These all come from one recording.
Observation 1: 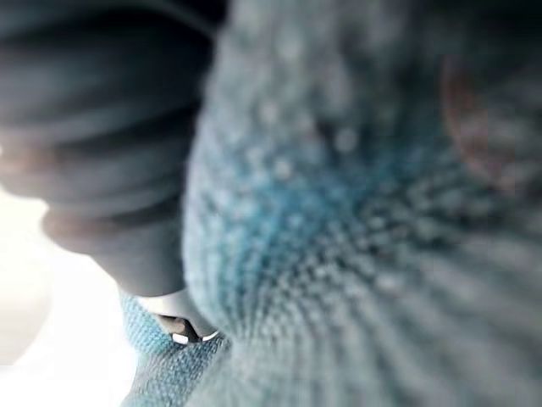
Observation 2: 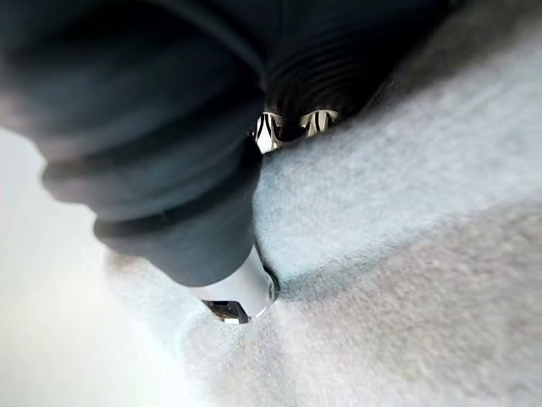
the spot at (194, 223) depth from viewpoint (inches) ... 2.4
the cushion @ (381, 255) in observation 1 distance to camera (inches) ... 1.5
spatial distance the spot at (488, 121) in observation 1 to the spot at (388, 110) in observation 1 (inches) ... 0.5
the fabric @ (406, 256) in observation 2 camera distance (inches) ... 3.4
